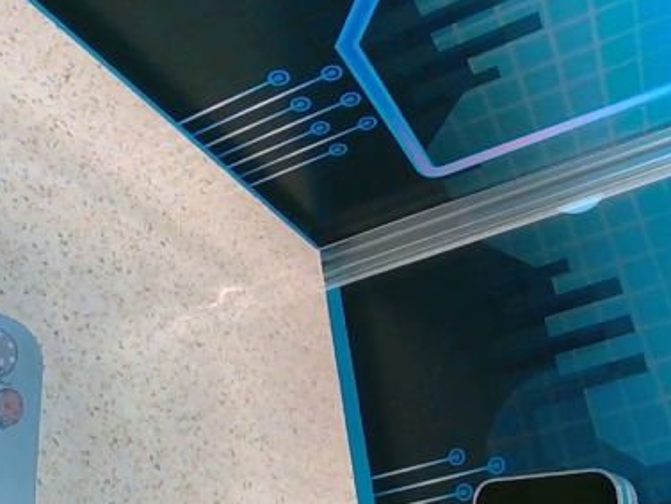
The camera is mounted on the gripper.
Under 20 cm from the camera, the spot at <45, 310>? No
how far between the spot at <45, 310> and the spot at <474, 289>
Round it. I'd say 49 cm.
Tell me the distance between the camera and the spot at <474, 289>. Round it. Somewhere near 77 cm.
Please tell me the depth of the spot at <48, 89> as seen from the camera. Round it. It's about 45 cm away.
